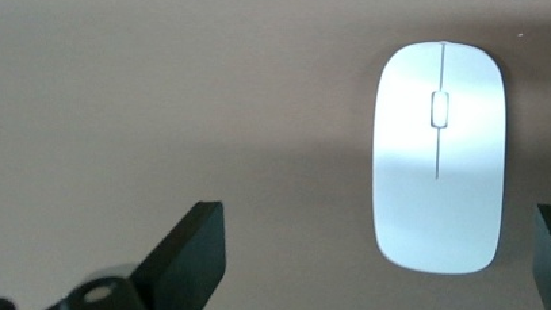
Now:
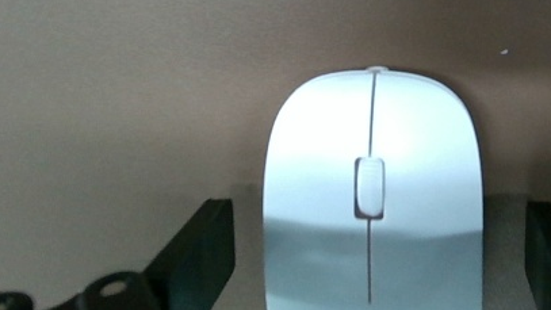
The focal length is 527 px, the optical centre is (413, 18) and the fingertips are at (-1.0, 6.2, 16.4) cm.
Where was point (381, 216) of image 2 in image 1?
[446, 126]
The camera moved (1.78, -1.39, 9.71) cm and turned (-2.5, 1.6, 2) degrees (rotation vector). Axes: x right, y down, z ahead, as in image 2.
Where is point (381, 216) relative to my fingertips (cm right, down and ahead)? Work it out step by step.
Match in image 1: (446, 126)
Lens distortion: small
Without the rotation = (446, 126) rotated by (2.5, -1.6, -2) degrees = (434, 101)
Shift in y = 101 - 216 = -115 px
Pixels from centre = 101 - 18 = 83 px
Depth = (focal length · move down - pixels from centre · move ahead) / shift = (527 · (-1.39) - 83 · 9.71) / (-115) = (-732.53 - 805.93) / (-115) = -1538.46 / (-115) = 13.4 cm
Right of the camera = (x - centre x) · depth / focal length = (381 - 413) · 13.4 / 527 = -0.8 cm
Down from the camera = (y - centre y) · depth / focal length = (216 - 18) · 13.4 / 527 = 5.0 cm
Offset = (right, down, depth) - fingertips = (-0.8, 5.0, 13.4) - (-1.0, 6.2, 16.4) = (0.2, -1.2, -3.0) cm
Is that point where the fingertips would close? maybe
